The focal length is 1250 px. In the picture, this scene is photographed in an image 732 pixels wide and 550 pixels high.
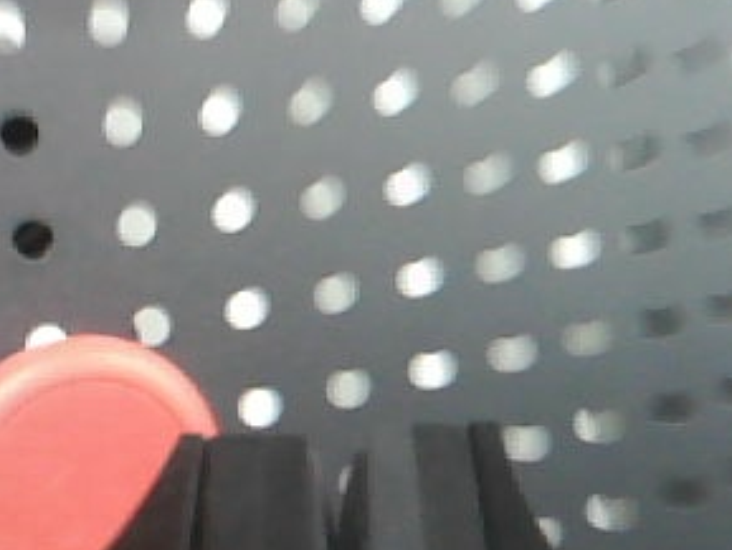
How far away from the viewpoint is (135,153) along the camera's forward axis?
0.641 ft

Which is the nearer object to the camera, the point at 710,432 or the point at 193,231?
the point at 193,231

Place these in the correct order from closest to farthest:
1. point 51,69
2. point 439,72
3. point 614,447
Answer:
1. point 51,69
2. point 439,72
3. point 614,447

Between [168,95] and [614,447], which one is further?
[614,447]

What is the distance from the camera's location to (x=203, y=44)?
0.652 ft

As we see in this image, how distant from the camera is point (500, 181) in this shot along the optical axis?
22.4cm

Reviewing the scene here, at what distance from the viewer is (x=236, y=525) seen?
0.098m

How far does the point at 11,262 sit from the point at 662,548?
5.32 inches

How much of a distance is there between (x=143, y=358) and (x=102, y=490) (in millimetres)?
19

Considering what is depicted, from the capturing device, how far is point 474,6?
0.220 m

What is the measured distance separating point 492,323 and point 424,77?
4.6cm

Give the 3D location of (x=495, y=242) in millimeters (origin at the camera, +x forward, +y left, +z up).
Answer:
(224, -23, 6)

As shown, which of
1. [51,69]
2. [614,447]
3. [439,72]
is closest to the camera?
[51,69]

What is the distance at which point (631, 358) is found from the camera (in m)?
0.239

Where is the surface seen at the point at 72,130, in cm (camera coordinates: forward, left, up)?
(19.1, 4.5, 2.2)

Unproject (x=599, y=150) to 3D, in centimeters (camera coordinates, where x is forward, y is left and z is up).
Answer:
(23.3, -4.3, 2.3)

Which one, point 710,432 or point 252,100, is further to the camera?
point 710,432

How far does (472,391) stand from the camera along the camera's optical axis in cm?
22.4

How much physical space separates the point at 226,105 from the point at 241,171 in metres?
0.011

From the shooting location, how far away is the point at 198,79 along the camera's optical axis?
199 millimetres

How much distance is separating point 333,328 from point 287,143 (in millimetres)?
32

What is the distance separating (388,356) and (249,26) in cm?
6.1

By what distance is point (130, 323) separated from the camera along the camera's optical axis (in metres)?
0.197
